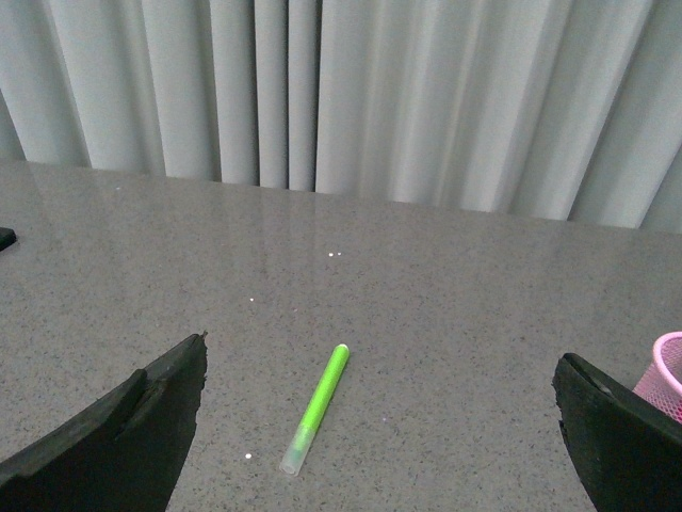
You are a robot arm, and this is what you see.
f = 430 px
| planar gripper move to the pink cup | 22.1 centimetres right, 14.9 centimetres down |
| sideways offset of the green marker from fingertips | 2.8 centimetres left |
